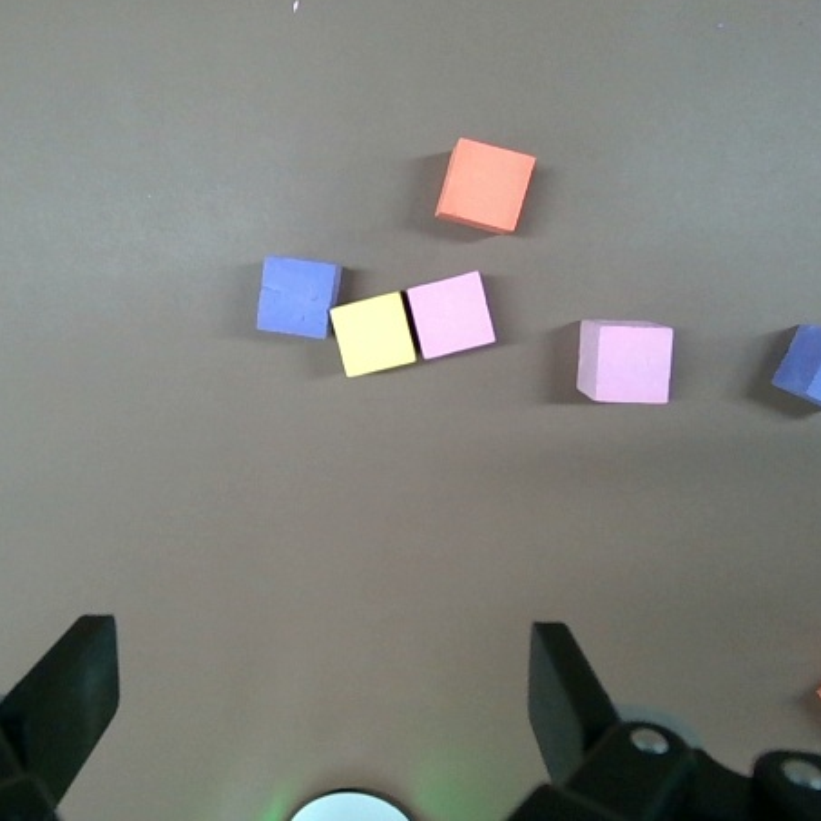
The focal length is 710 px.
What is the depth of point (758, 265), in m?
0.616
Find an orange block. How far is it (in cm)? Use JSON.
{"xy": [484, 185], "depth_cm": 55.8}
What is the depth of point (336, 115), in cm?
61.0
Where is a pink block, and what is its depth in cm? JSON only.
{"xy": [448, 309], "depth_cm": 57.1}
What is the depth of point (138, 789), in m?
0.727
